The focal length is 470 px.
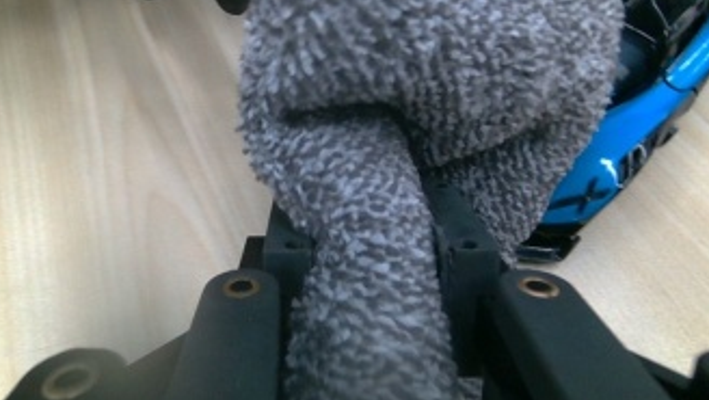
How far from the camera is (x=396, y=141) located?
8.8 centimetres

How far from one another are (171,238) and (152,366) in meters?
0.077

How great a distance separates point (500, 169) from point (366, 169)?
0.030 metres

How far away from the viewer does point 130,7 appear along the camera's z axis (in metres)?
0.177

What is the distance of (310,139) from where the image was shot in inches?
3.34

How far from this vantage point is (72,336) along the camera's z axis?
0.124 metres

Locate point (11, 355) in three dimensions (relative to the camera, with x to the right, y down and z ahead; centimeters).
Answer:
(-9.4, 4.3, 12.2)

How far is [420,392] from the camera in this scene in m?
0.067

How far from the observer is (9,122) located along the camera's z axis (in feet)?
0.509

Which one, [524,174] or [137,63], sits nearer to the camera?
[524,174]

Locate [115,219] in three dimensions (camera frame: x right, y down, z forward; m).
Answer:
(-0.073, 0.006, 0.139)

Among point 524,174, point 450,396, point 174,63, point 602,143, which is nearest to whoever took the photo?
point 450,396

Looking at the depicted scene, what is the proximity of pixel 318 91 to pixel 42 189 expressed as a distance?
0.114 metres

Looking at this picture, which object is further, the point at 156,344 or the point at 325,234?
the point at 156,344

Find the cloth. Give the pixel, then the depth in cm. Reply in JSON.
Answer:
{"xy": [424, 63], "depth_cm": 7.5}

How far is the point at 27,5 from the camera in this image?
0.590 feet

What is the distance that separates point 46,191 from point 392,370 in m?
0.132

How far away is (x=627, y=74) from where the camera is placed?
0.398 ft
